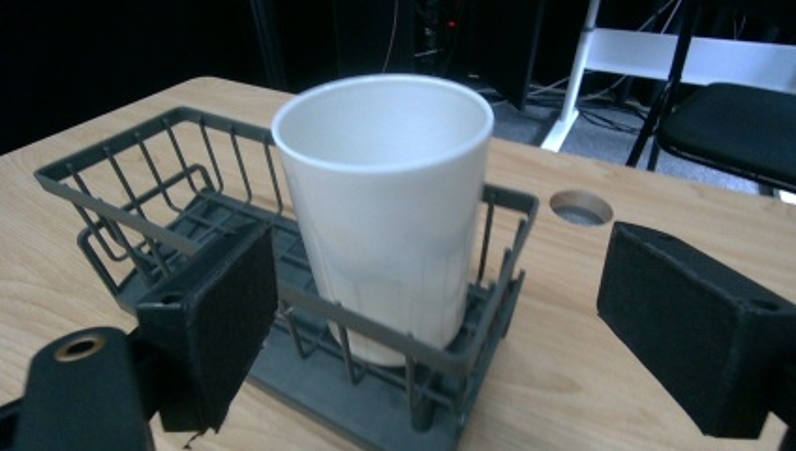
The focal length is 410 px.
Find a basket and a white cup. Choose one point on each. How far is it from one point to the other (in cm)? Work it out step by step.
Basket: pixel (188, 168), depth ≈ 28.2 cm
White cup: pixel (382, 136), depth ≈ 17.5 cm
Offset across the image ≈ 13.8 cm
Depth offset = 28.2 − 17.5 = 10.7 cm
Total distance = √(offset across the image² + depth offset²) = √(13.8² + 10.7²) = 17.5 cm
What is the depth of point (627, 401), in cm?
21.1
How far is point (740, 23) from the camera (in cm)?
147.2
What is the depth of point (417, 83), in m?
0.16
